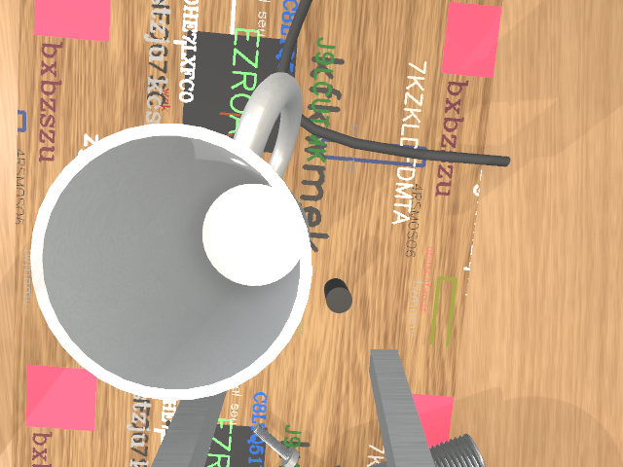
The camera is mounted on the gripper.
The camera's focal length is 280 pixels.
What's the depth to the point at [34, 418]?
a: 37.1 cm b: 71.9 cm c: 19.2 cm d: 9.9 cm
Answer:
c: 19.2 cm
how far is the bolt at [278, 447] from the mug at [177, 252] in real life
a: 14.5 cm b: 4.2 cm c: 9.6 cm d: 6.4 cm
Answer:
a: 14.5 cm
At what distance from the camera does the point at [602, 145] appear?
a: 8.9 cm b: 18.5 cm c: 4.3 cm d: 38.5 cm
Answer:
b: 18.5 cm
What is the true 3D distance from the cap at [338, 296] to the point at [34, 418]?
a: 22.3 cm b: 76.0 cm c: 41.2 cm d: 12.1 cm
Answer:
a: 22.3 cm
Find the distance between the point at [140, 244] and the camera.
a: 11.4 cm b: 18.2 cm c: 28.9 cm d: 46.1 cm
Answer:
a: 11.4 cm
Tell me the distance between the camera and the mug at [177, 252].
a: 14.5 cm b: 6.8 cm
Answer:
a: 14.5 cm
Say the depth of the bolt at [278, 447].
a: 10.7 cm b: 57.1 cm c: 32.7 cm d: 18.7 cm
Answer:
d: 18.7 cm
